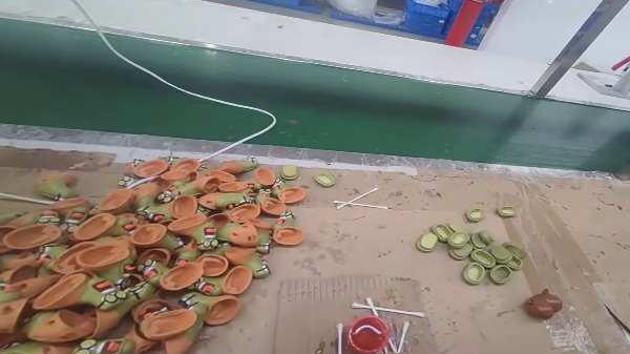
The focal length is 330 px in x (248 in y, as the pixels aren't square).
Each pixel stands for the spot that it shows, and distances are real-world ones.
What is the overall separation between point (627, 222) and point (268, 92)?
747mm

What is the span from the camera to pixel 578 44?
66.3 centimetres

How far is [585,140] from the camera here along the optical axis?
1104 millimetres

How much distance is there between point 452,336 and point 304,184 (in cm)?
29.9

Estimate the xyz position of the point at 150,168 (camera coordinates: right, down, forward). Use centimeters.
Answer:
(-19.7, -1.8, 47.9)

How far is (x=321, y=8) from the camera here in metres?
3.147

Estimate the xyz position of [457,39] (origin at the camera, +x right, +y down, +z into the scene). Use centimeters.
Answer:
(83.0, -107.7, 171.8)

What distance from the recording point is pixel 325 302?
0.367m

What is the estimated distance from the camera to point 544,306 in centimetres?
33.8

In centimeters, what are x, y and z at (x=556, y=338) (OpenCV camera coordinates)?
(26.8, 24.1, 33.5)

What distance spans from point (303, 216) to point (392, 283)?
0.156 metres

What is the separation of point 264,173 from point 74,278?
22.0 cm

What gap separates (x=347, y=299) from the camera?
37.0cm

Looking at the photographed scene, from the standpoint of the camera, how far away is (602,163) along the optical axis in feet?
4.091

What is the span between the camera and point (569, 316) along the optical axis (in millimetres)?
353

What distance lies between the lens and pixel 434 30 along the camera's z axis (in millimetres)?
2995
